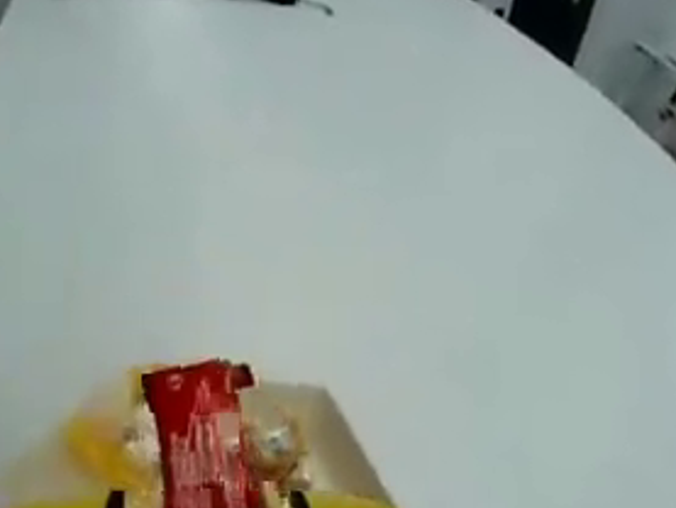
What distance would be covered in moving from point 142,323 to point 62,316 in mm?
59

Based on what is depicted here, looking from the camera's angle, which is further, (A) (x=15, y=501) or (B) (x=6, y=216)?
(B) (x=6, y=216)

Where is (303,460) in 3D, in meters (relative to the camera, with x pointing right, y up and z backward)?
(-0.016, -0.121, -0.288)

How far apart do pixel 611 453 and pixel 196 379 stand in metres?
0.364

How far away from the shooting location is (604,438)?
36.7 centimetres

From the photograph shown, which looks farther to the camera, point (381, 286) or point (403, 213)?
point (403, 213)

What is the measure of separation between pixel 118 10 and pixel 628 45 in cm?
246.3

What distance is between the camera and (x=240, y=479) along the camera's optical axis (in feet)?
0.447

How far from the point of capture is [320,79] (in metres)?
0.678

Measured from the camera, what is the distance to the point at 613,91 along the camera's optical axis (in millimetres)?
2369

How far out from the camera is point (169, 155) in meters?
0.479

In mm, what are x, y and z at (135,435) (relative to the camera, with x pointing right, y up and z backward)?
(-106, -99, -250)

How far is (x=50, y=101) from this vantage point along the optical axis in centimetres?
50.8

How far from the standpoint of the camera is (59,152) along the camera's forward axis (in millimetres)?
446

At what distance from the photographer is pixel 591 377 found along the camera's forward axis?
41.1 cm

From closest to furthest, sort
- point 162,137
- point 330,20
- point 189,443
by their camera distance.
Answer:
point 189,443 → point 162,137 → point 330,20

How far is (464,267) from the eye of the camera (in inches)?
18.32

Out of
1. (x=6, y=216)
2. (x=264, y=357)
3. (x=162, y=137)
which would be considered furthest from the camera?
(x=162, y=137)

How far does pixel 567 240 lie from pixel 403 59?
42.7cm

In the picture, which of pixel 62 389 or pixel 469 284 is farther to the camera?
pixel 469 284

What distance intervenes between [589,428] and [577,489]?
0.193 feet

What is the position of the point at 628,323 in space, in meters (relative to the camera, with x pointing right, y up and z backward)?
(0.310, -0.067, -0.478)

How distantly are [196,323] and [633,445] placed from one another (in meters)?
0.376
